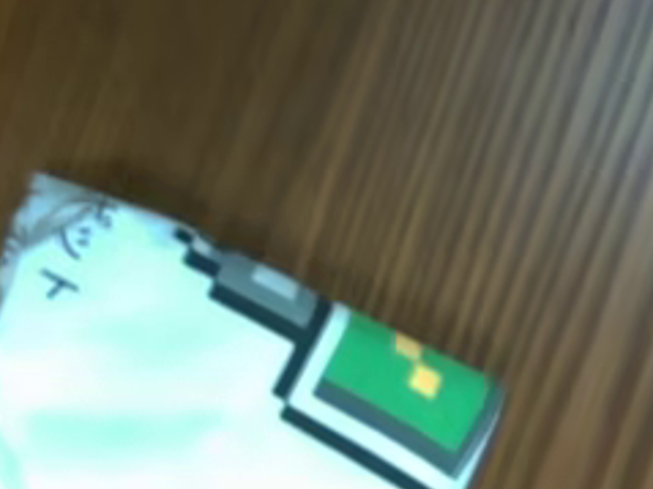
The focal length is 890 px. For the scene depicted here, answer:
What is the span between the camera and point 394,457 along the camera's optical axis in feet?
0.949

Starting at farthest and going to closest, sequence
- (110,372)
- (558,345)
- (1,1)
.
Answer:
(558,345), (1,1), (110,372)

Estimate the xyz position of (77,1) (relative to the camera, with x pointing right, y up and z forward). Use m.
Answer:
(-0.087, 0.084, 0.305)

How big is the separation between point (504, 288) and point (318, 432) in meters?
0.087

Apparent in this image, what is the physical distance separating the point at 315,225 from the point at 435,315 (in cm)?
5.3

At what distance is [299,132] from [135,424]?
115mm

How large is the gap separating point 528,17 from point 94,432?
0.204m

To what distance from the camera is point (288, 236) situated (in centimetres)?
31.3

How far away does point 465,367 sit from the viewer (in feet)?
0.997

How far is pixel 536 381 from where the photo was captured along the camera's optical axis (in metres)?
0.323

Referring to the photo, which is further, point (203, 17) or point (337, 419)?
point (203, 17)

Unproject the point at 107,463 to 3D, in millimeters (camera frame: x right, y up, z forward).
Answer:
(-70, -70, 274)

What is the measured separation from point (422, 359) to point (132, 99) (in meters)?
0.133

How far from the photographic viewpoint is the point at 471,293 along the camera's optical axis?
0.320 metres

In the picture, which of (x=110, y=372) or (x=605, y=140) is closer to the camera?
(x=110, y=372)

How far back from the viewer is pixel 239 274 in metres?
0.289

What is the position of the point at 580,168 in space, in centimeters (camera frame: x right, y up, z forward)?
(8.7, 2.6, 32.5)

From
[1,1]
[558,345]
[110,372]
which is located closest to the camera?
[110,372]

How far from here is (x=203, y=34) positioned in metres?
0.310

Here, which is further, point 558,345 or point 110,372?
point 558,345

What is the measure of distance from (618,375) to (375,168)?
0.373 ft

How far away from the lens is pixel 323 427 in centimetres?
28.5

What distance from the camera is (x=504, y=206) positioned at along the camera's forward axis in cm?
32.2
